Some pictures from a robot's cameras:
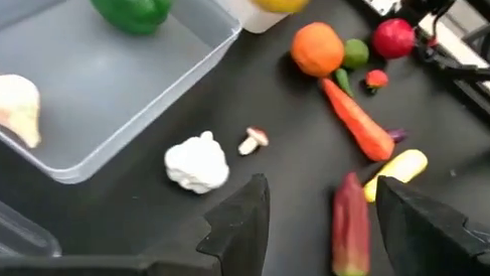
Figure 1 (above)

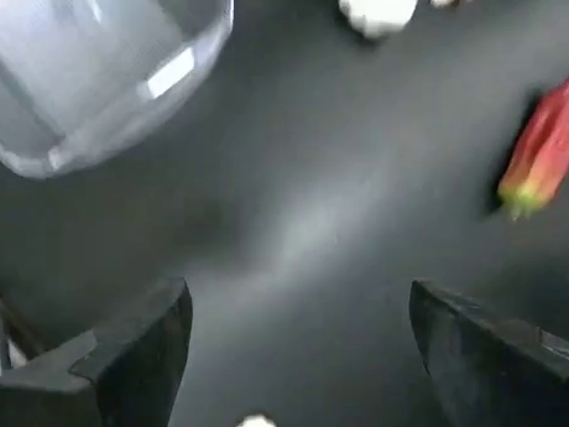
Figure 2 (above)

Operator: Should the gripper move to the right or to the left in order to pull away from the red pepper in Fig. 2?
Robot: left
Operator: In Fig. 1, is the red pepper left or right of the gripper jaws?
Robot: right
